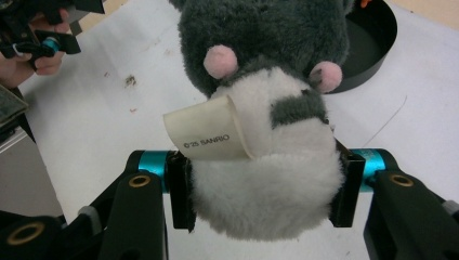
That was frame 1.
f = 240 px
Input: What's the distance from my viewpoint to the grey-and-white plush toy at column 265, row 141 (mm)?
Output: 72
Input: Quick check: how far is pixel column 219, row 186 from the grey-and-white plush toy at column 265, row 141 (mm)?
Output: 22
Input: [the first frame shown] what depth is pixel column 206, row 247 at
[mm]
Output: 241
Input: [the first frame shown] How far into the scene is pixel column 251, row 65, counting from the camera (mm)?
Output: 78
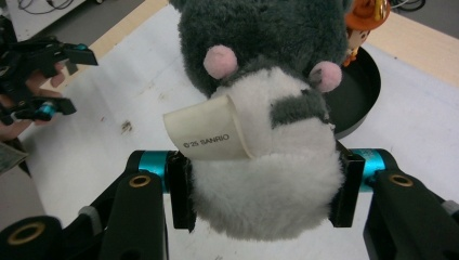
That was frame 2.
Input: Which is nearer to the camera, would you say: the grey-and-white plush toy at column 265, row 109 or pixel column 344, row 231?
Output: grey-and-white plush toy at column 265, row 109
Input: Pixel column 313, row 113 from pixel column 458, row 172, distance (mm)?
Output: 280
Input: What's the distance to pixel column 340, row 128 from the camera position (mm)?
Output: 289
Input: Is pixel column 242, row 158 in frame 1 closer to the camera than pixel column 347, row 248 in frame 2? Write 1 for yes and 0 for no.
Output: 1
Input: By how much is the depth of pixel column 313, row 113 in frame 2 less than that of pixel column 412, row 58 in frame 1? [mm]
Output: 202
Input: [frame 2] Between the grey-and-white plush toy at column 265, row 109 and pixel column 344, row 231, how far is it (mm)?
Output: 238
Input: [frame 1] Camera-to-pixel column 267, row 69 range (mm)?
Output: 77
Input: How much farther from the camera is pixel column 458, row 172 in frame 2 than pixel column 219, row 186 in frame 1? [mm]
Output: 169
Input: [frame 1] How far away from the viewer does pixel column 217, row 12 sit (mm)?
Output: 78
